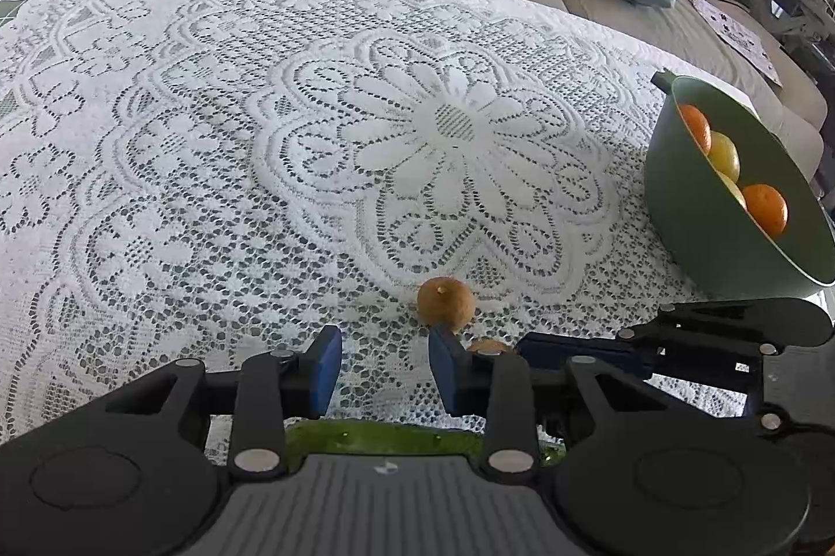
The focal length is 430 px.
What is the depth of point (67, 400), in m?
0.138
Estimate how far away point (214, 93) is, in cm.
25.3
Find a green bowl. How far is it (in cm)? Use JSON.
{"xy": [709, 233], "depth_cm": 20.3}
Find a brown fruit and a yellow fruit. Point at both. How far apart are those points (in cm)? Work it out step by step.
Brown fruit: pixel (445, 301), depth: about 18.2 cm
Yellow fruit: pixel (722, 154), depth: about 25.4 cm
Gap in the image plane: about 25.0 cm
Depth gap = 25.4 - 18.2 = 7.2 cm
Distance = sqrt(gap in the image plane^2 + depth gap^2) = sqrt(25.0^2 + 7.2^2) = 26.0 cm
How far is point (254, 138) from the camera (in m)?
0.239
